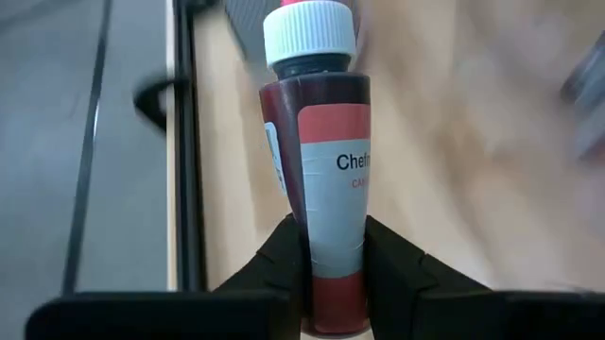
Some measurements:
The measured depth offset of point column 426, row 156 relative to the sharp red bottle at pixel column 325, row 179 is 0.179 m.
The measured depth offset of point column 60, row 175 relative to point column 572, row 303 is 1.512 m.
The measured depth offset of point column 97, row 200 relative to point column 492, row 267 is 1.166 m.
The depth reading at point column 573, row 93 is 0.247 m.
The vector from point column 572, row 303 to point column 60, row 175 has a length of 1.983 m.
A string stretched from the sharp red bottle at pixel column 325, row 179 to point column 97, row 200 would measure 1.619 m.
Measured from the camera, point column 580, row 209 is 0.217 m away.
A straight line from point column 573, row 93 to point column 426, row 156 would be 0.126 m long.
